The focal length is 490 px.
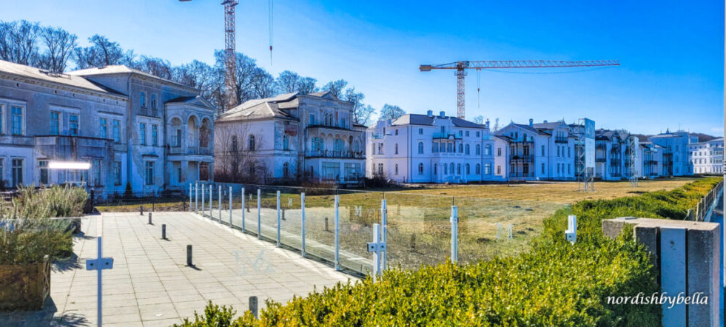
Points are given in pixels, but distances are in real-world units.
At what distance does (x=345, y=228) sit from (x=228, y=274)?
2660mm

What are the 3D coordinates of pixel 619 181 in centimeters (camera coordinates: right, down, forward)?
(4120, 292, 7889)

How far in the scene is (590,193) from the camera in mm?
40330

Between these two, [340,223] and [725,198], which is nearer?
[725,198]

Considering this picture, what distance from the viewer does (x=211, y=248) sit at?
13.7 m

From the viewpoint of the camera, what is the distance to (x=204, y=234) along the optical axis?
16669 millimetres

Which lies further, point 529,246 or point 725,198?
point 529,246

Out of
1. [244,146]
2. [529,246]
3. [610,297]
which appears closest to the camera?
[610,297]

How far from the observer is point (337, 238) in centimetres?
1092

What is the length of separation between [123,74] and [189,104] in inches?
212

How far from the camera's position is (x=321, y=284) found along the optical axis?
9472 mm

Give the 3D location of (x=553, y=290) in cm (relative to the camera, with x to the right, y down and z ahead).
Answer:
(154, 103, 397)

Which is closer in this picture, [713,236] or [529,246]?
[713,236]

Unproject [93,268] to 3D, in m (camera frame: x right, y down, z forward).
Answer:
(-3.25, 1.27, 5.84)

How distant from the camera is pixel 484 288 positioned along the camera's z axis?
413 cm

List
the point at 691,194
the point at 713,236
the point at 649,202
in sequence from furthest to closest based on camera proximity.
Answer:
the point at 691,194, the point at 649,202, the point at 713,236

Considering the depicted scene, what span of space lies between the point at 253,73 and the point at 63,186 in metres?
45.6

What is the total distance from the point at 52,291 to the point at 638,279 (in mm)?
8802

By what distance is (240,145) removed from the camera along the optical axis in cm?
5030

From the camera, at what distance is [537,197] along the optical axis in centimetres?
3605

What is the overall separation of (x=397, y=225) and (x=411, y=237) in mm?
407

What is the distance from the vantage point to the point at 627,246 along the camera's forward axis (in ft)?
18.2

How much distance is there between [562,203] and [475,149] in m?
67.6
